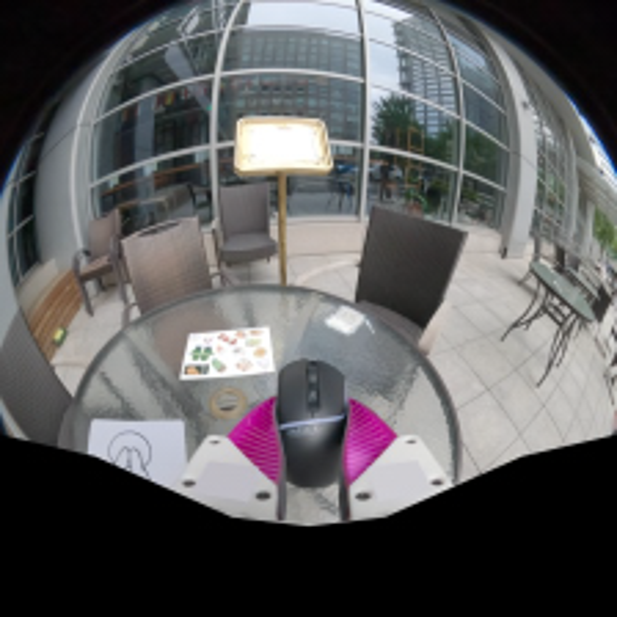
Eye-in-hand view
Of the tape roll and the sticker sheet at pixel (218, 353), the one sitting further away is the sticker sheet.
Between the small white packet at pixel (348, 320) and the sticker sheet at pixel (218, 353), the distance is 14 in.
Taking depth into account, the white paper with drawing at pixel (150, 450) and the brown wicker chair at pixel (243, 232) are 93 in apart.
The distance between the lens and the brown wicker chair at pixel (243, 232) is 94 in.
